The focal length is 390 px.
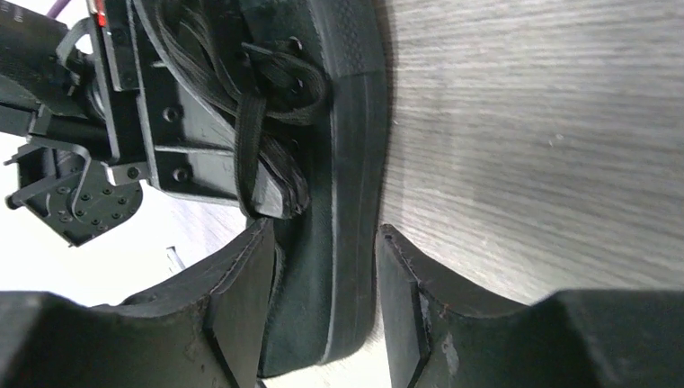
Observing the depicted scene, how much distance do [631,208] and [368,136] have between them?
101mm

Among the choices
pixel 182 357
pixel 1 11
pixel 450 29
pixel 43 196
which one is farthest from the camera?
pixel 43 196

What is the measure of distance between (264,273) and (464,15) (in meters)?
0.117

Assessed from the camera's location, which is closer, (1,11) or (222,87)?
(222,87)

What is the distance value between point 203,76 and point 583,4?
0.459 ft

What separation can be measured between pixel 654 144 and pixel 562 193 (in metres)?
0.029

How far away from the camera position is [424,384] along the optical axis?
0.234ft

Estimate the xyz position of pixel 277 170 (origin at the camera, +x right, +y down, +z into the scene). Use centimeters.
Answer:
(-2.7, -1.0, 15.8)

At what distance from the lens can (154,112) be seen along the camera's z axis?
0.178m

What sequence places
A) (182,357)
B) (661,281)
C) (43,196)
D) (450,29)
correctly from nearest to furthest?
(182,357) < (661,281) < (450,29) < (43,196)

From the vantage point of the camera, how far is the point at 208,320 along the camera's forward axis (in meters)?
0.067

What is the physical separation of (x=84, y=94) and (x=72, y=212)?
81 millimetres

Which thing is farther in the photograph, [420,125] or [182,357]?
[420,125]

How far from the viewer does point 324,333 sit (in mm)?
204

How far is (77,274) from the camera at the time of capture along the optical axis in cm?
69.4

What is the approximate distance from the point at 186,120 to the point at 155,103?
0.015 m

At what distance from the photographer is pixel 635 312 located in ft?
0.113

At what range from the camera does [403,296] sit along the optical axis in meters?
0.087

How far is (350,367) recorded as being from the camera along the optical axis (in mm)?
264

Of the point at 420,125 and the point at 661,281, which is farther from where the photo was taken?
the point at 420,125

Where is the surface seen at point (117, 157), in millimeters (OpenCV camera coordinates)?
(-111, -18, 187)

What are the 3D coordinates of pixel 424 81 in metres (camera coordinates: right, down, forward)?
(0.035, -0.048, 0.165)

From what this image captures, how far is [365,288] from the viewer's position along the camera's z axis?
0.204 metres
